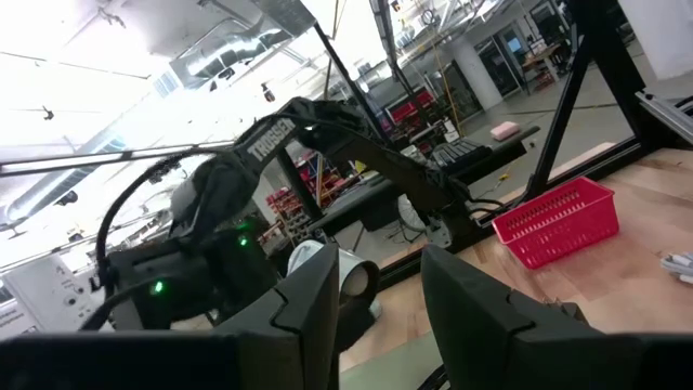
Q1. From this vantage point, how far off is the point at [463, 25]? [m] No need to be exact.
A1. 4.27 meters

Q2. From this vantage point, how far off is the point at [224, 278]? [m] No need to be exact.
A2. 0.30 meters

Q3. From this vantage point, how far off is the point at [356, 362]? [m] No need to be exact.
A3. 0.62 meters

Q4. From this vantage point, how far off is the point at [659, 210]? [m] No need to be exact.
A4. 0.50 meters

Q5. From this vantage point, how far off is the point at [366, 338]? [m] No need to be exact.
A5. 0.68 meters

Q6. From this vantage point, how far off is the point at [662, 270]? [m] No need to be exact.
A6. 0.41 meters

